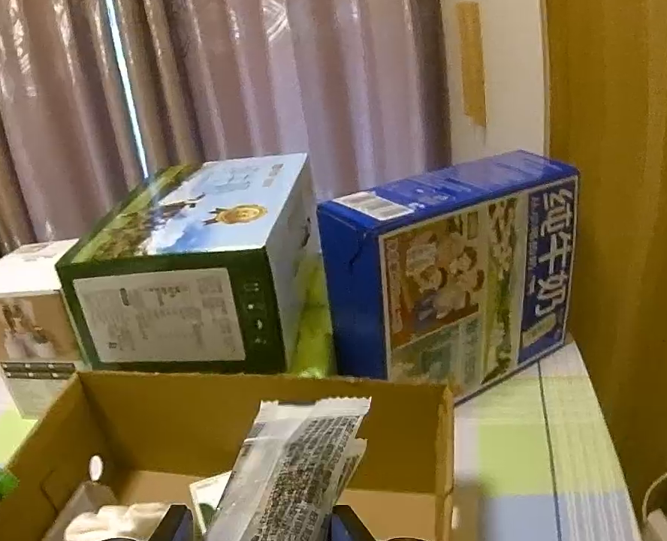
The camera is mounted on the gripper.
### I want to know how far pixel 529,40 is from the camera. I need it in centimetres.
61.8 cm.

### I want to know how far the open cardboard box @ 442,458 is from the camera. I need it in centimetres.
37.1 cm.

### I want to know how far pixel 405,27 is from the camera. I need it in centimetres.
130.8 cm.

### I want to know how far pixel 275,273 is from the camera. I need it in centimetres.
46.7 cm.

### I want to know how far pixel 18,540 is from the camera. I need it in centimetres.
36.2 cm.

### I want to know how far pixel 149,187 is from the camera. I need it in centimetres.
63.4 cm.

